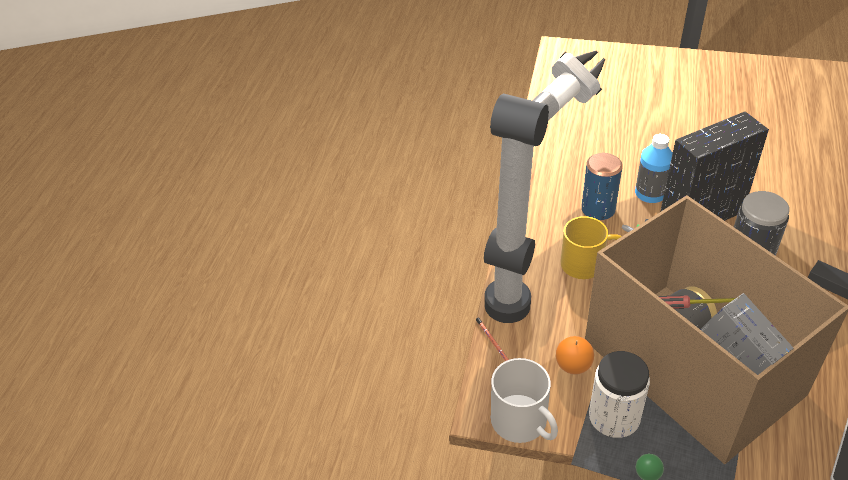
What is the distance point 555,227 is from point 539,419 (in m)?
0.468

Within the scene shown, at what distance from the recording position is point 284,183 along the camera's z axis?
3084 millimetres

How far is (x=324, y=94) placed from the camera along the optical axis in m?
3.439

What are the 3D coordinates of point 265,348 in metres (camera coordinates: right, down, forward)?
(-0.468, 0.320, 2.579)

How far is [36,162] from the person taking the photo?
3224 mm

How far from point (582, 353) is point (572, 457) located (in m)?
0.167

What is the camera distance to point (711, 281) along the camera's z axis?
145.0 centimetres

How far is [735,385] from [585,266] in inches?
16.26

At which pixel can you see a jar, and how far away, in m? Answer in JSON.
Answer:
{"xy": [763, 219], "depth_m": 1.506}

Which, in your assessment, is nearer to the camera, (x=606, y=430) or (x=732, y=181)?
(x=606, y=430)

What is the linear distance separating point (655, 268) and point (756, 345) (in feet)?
1.054

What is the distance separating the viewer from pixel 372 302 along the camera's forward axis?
268.4cm

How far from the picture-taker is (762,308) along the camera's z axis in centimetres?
137.9

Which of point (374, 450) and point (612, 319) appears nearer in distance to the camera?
point (612, 319)

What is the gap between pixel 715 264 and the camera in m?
1.422

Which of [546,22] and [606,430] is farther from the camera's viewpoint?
[546,22]

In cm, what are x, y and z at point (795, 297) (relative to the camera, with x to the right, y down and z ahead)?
(55.7, 8.6, 130.8)

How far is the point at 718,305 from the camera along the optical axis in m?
1.464
